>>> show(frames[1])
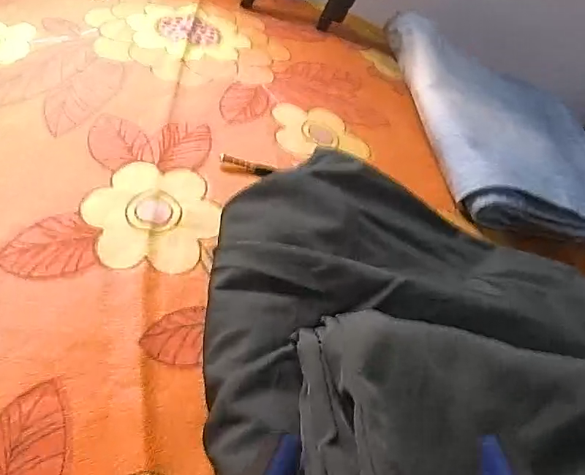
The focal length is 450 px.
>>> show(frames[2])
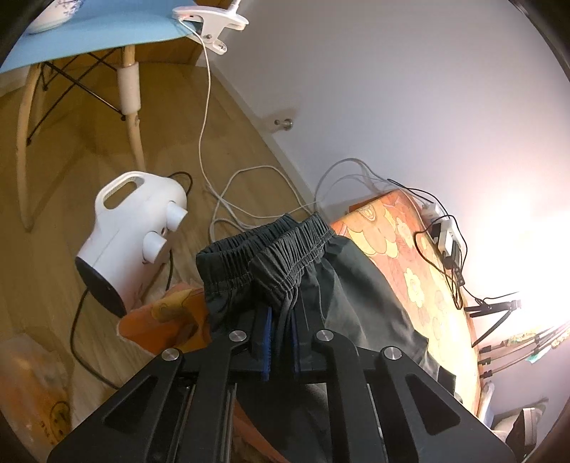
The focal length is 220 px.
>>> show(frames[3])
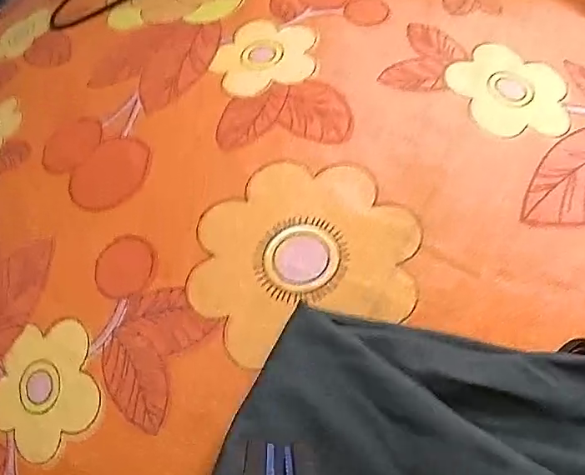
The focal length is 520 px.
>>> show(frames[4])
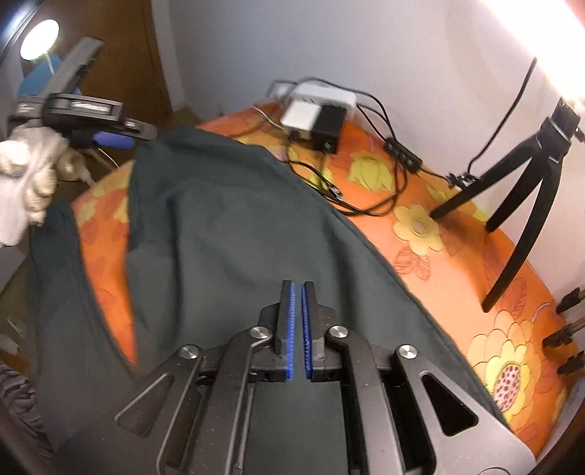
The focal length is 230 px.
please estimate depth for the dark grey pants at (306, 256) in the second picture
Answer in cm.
14.6

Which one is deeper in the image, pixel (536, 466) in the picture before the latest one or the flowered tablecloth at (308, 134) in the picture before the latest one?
flowered tablecloth at (308, 134) in the picture before the latest one

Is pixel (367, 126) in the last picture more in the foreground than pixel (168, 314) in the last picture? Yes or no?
no

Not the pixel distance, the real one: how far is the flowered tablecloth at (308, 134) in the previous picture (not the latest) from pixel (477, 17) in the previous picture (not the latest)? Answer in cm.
14.8

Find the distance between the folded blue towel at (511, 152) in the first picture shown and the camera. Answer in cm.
34.1

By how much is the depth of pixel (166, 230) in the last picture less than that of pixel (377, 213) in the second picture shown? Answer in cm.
11.7

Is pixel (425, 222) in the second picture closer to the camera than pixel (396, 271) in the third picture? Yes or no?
no

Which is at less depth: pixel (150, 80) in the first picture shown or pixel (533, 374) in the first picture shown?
pixel (533, 374) in the first picture shown

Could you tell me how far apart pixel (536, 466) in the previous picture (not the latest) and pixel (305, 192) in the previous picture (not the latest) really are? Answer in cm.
15.9

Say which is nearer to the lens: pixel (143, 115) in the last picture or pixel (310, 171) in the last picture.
pixel (310, 171) in the last picture

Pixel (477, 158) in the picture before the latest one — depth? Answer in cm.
24.6

